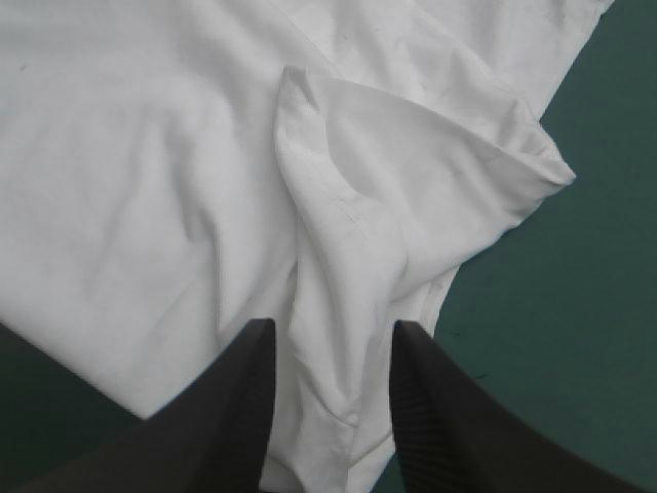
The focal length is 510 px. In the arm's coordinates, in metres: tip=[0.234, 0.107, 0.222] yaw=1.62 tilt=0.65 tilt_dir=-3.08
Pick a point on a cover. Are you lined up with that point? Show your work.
Cover: pixel (354, 241)
Spot straight below the gripper: (331, 364)
Error right in the picture ≈ 0.010 m
Error up in the picture ≈ 0.056 m
Picture right, in the arm's axes = (cos(yaw), sin(yaw)) = (cos(1.62), sin(1.62)) = (-0.049, 0.999)
Picture up, in the arm's axes = (-sin(yaw), cos(yaw)) = (-0.999, -0.049)
Move = error right × picture right + error up × picture up = 0.010 × (-0.049, 0.999) + 0.056 × (-0.999, -0.049) = (-0.056, 0.007) m
Goal = tip + move = (0.234, 0.107) + (-0.056, 0.007) = (0.178, 0.114) m
Distance to move = √((-0.056)² + 0.007²) = 0.056 m
Lined up (within 0.02 m)? 0.056 ≥ 0.02, so no
